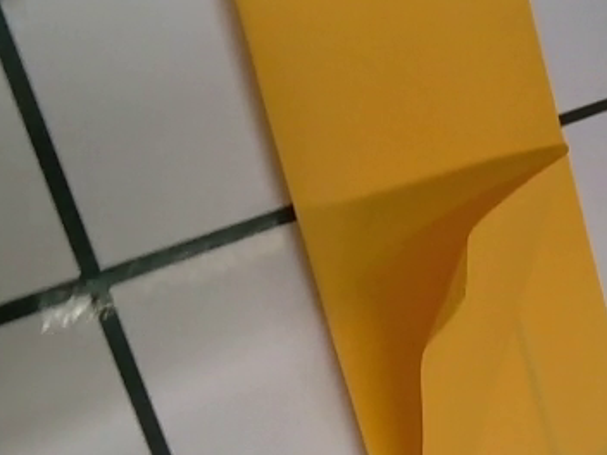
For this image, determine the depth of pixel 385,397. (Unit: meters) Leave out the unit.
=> 0.165
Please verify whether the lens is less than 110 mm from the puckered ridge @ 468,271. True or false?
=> false
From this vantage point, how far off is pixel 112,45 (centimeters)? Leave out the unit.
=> 14.4
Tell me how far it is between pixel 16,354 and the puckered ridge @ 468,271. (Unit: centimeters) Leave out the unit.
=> 10.8
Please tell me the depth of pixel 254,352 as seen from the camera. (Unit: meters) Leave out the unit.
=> 0.152
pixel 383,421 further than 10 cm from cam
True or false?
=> true
